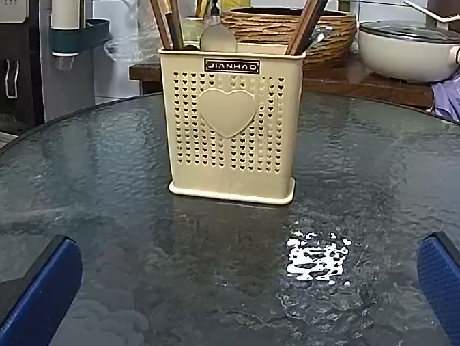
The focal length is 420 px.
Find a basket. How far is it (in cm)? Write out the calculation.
Location: (231, 107)
Endpoints: (166, 116), (296, 126)
Apparent span = √((296 - 166)² + (126 - 116)²) = 130 px
Real span ≈ 13.2 cm
Distance from the camera = focal length · real span / apparent span = 420 · 13.2 / 130 = 42.6 cm
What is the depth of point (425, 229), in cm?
38.3
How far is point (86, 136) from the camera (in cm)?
61.1
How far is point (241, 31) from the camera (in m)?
1.065
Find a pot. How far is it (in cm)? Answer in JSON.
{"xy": [405, 50], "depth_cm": 93.2}
